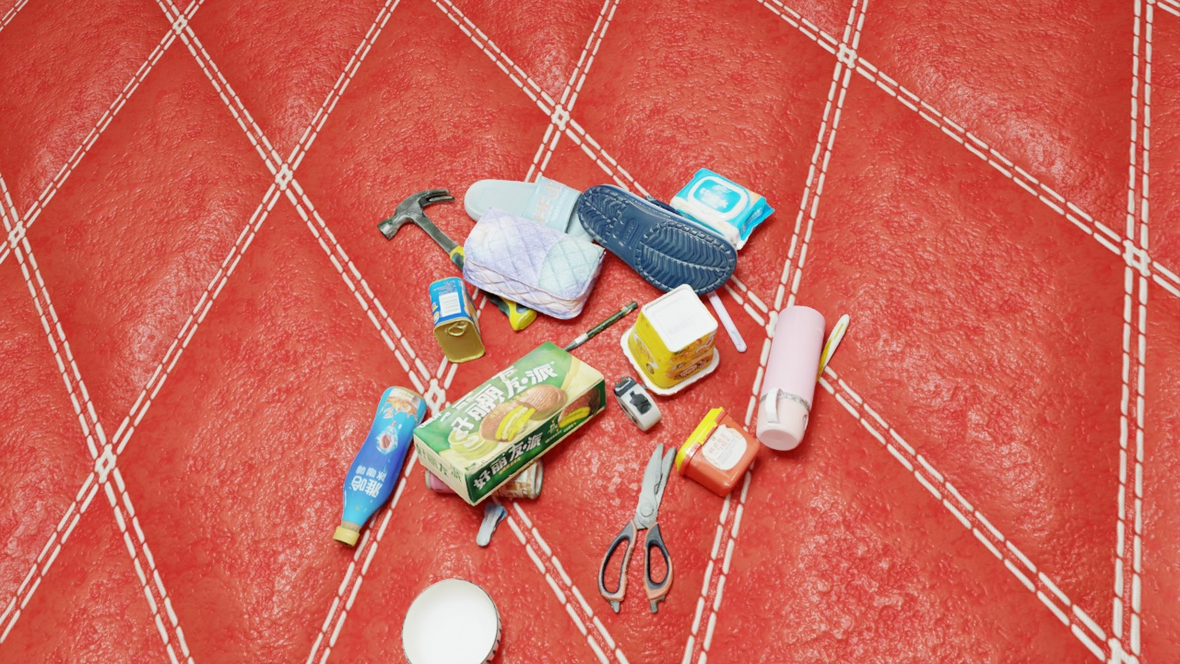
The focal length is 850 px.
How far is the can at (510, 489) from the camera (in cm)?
111.6
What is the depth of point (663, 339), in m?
1.071
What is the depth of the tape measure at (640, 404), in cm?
112.9
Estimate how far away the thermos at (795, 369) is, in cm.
109.5
